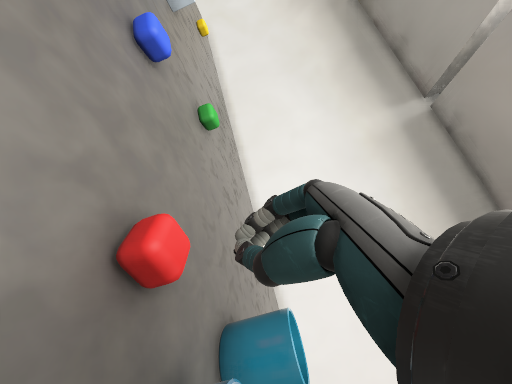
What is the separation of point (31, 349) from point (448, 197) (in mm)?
963

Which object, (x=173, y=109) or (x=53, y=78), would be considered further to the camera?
(x=173, y=109)

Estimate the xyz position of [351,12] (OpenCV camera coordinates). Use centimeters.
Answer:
(46.0, -86.5, 100.6)

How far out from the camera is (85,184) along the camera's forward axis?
0.519ft

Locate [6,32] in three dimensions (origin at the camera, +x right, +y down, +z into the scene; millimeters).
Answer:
(-165, -105, 138)

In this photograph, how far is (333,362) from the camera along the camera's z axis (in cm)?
64.4

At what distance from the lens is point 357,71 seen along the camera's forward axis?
90.8cm

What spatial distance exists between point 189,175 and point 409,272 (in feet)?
1.091

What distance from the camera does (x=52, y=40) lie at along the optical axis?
0.559ft

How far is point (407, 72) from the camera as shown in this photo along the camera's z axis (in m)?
0.851

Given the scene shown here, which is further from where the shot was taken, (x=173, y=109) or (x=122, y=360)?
(x=173, y=109)

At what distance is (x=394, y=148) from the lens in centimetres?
78.2

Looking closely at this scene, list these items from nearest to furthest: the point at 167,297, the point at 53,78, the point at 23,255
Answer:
the point at 23,255 → the point at 53,78 → the point at 167,297

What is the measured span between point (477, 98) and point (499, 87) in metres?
0.064

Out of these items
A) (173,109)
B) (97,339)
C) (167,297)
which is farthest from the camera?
(173,109)

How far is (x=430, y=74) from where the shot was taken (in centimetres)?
74.8

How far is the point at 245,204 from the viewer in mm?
708

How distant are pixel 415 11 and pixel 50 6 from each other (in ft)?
3.365

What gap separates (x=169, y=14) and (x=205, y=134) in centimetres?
33.4

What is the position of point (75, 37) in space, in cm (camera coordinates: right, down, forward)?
(-16.9, -14.5, 19.6)

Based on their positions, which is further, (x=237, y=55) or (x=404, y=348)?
(x=237, y=55)

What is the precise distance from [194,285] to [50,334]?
6.10 inches

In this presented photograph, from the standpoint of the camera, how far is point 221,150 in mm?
619
